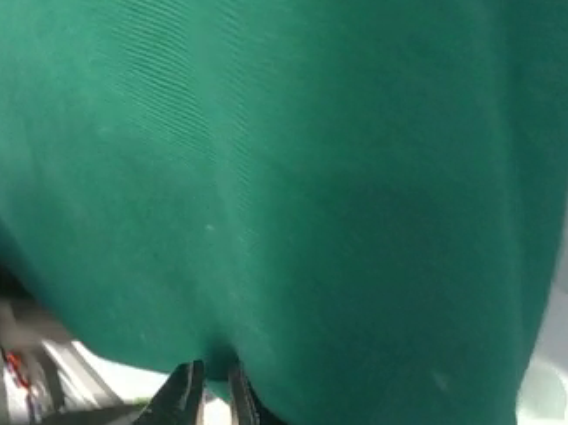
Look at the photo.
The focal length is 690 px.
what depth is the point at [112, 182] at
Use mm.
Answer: 150mm
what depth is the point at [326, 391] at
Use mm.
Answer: 130mm
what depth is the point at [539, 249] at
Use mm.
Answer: 132mm
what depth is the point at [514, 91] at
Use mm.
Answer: 118mm
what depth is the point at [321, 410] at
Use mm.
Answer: 131mm
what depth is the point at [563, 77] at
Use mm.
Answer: 115mm
